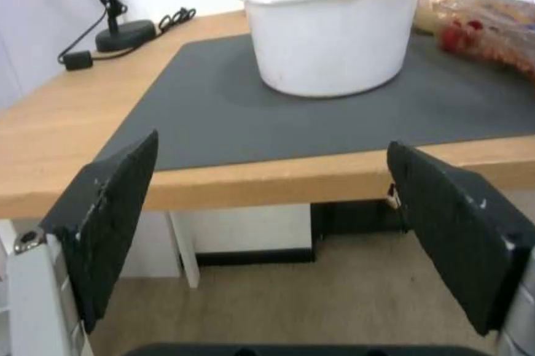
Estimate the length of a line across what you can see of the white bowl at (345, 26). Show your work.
True size ≈ 18.4 cm
Edges: (253, 43), (413, 15)
Apparent size = √((413 - 253)² + (43 - 15)²) = 162 px
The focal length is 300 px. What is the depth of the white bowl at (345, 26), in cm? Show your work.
Depth = focal length × true size / apparent size = 300 × 18.4 / 162 = 34.1 cm
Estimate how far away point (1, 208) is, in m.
0.34
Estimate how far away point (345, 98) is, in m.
0.36
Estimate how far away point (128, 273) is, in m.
1.31
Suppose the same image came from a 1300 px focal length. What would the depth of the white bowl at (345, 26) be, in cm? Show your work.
Depth = focal length × true size / apparent size = 1300 × 18.4 / 162 = 147.7 cm
